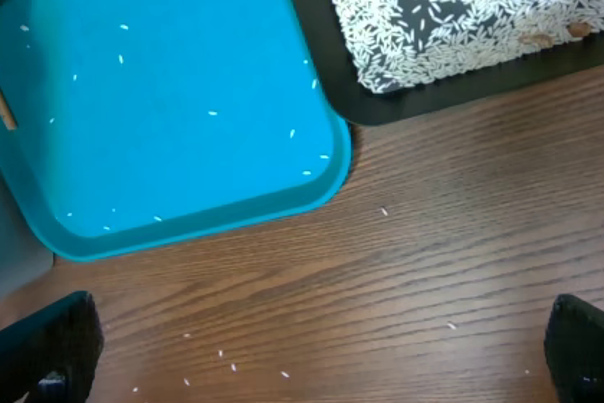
Query: How far should the end effector advance along its axis to be level with the teal tray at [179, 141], in cm? Answer in JSON.
Result: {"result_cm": 23.9}
Query: Do you need to move left to be aligned with the teal tray? Answer in JSON.
Result: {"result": true}
